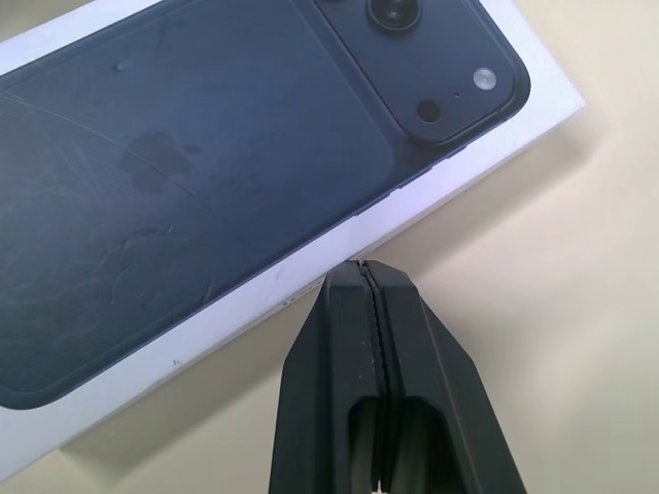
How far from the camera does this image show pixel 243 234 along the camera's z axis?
0.307ft

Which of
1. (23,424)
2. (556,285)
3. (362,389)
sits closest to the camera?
(362,389)

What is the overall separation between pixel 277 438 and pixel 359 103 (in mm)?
77

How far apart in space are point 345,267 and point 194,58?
0.064 meters

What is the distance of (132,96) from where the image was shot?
0.097 metres

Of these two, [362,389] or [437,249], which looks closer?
[362,389]

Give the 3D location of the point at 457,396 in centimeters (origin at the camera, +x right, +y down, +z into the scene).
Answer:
(2.0, 2.2, 6.0)

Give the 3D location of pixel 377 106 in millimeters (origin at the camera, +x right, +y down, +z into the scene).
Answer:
(13, -35, 101)

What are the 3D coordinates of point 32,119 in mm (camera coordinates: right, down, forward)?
(-69, -30, 94)

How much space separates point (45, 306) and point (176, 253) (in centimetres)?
3.0

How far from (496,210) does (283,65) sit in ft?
0.248

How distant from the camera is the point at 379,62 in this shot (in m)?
0.101

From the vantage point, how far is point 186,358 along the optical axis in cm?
8.8

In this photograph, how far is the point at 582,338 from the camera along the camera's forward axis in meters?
0.118

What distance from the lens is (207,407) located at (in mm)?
106

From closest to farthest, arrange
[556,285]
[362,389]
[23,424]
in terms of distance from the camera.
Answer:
[362,389], [23,424], [556,285]

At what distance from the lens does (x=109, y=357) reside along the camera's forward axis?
0.286 feet

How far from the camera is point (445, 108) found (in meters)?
0.101

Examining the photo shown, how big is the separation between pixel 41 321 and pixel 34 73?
59mm

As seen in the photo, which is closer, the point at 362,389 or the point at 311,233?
the point at 362,389

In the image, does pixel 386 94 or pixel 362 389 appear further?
pixel 386 94

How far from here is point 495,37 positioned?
10.5 cm

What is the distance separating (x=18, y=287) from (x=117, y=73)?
54mm
